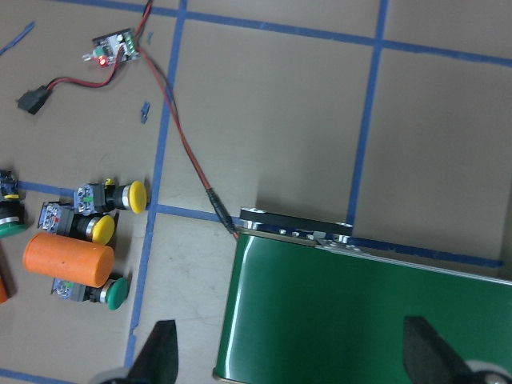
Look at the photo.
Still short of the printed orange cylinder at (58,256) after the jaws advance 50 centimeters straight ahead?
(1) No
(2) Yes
(1)
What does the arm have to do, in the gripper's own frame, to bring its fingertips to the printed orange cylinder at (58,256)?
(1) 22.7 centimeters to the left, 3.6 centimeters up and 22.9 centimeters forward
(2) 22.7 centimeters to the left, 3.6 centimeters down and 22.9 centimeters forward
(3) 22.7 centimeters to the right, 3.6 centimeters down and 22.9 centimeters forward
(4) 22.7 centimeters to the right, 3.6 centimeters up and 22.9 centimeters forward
(2)
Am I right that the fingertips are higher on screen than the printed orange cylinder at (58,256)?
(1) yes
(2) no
(2)
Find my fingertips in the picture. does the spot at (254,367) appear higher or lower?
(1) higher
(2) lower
(2)
